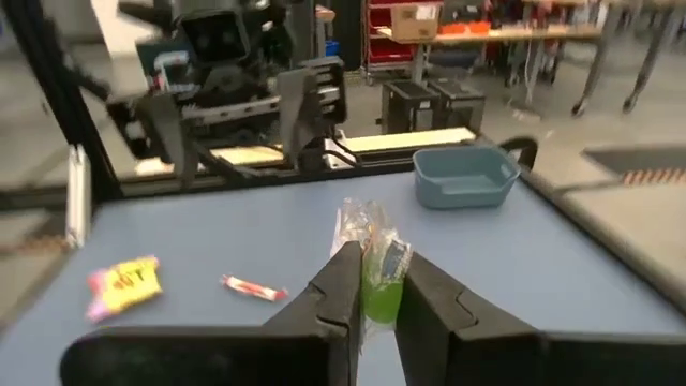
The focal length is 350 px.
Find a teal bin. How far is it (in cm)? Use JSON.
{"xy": [465, 175], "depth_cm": 61.8}
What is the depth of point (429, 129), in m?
2.310
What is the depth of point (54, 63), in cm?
48.0
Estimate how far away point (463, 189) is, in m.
0.594
